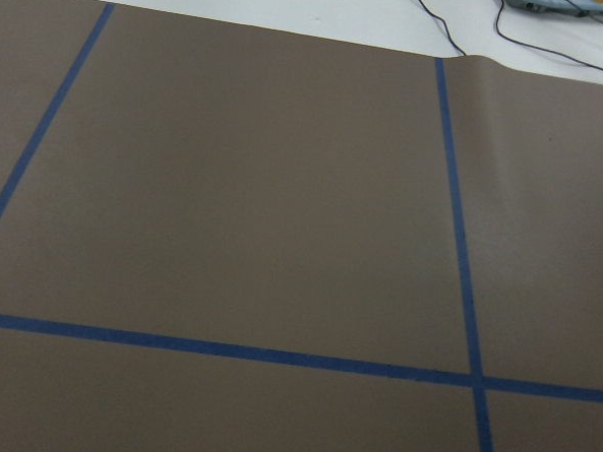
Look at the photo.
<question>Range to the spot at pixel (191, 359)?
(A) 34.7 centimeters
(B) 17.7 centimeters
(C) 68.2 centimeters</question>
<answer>A</answer>
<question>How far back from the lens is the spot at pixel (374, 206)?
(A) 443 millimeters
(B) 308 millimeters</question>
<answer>A</answer>
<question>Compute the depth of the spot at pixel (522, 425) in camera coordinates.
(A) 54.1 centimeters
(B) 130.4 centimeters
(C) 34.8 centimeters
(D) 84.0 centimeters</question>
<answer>C</answer>
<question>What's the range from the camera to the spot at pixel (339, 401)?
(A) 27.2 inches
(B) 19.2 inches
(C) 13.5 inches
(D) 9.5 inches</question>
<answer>C</answer>
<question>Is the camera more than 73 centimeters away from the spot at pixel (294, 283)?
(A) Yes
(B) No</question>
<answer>B</answer>
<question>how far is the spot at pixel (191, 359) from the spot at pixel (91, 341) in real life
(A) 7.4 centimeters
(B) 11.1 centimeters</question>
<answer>A</answer>
